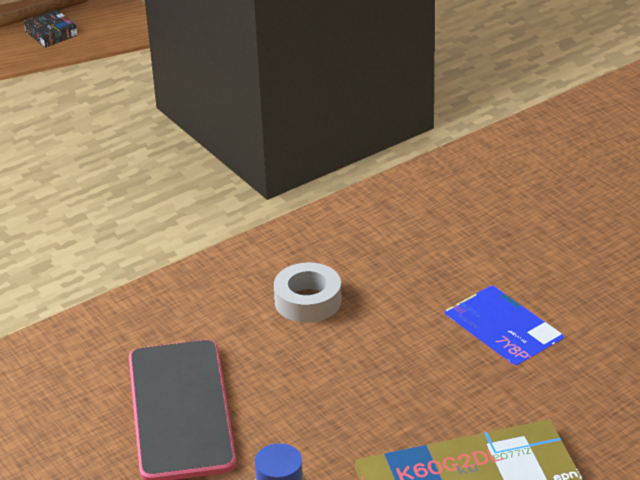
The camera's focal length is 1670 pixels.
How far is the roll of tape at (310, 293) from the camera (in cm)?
134.1
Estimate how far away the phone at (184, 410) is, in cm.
125.7
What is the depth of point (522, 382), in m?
1.285
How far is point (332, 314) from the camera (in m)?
1.357
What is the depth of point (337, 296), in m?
1.354
